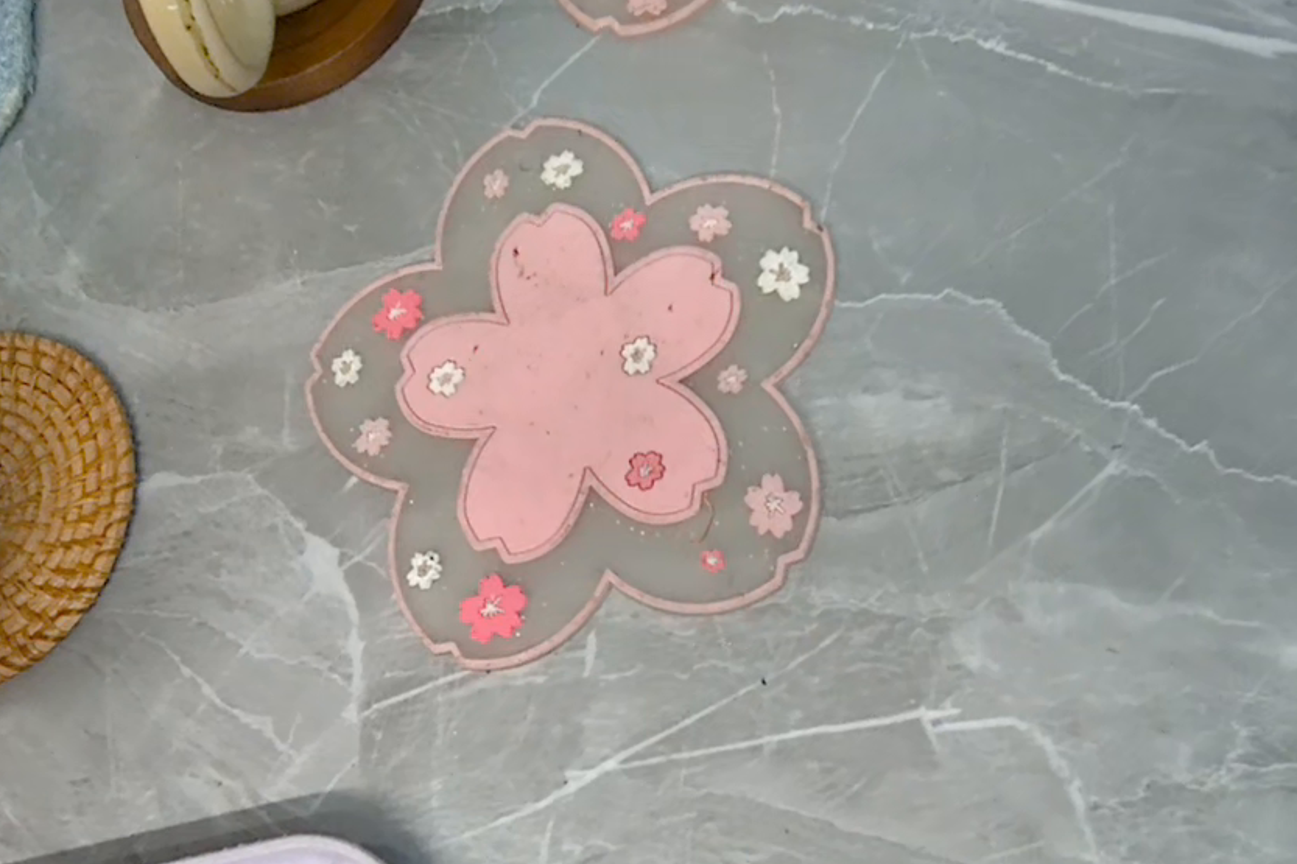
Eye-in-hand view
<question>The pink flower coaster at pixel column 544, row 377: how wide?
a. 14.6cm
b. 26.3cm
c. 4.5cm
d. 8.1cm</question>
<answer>a</answer>
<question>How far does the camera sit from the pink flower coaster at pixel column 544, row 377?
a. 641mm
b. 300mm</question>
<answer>b</answer>
